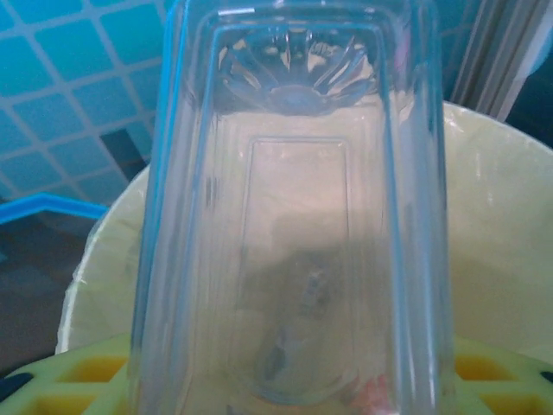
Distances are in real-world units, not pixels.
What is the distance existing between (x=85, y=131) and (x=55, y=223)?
0.323 feet

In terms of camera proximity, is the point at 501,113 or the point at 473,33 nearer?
the point at 473,33

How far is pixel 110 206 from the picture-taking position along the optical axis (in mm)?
293

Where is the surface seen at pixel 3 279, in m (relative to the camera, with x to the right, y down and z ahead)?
(-0.258, 0.064, 0.314)

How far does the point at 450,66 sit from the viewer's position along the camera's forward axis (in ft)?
0.957

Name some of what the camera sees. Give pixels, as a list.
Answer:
- clear bottle [294,216]

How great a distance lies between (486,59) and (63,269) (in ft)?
1.397

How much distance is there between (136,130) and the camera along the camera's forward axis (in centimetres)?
25.0

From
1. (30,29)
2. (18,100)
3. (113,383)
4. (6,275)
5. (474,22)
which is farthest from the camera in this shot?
(6,275)

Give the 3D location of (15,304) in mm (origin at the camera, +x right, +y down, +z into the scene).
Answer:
(-269, 96, 343)

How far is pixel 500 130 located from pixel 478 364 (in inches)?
6.51

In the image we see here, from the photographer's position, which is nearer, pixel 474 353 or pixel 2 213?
pixel 474 353

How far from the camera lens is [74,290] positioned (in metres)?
0.161

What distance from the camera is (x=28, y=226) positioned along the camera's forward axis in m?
0.282

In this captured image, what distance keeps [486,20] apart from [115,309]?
1.075ft

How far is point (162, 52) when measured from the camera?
0.708ft

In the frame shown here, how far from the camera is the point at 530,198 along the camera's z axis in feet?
0.582

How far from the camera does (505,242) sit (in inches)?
7.47
